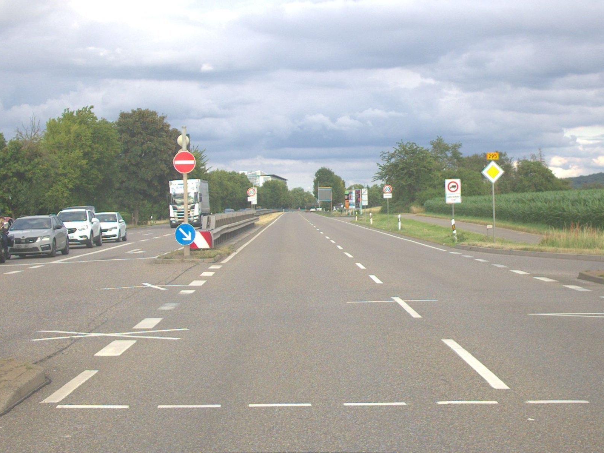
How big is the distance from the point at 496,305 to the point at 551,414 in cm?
1062

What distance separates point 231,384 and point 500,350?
12.2 ft

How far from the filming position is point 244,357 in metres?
13.2

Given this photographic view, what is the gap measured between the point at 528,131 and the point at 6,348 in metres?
33.7

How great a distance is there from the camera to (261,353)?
13.5 meters

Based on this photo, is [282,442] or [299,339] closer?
[282,442]

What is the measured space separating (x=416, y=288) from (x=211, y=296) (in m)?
4.33

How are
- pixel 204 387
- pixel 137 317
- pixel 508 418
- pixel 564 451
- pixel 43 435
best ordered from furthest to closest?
pixel 137 317 → pixel 204 387 → pixel 508 418 → pixel 43 435 → pixel 564 451

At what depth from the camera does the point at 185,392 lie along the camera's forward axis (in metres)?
10.7

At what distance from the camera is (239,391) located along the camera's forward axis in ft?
35.0

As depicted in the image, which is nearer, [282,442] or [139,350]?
[282,442]

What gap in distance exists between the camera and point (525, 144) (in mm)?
45148

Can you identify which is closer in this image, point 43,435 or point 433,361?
point 43,435

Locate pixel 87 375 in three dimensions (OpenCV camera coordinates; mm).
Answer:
(-1939, 1344, 11717)

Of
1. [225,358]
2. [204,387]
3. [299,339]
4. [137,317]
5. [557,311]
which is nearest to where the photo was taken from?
[204,387]

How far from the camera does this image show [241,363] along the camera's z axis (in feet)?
41.5

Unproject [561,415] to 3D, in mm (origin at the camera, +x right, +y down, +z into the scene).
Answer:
(1886, 1363, 9420)

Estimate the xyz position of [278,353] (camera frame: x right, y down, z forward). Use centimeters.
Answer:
(-25, 131, 1345)

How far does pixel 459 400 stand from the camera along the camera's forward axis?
33.5ft

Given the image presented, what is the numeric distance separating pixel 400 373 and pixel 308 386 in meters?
1.20

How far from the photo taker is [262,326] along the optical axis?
16558 millimetres

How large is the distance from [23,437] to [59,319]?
9.36 metres

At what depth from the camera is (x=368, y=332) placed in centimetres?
1571
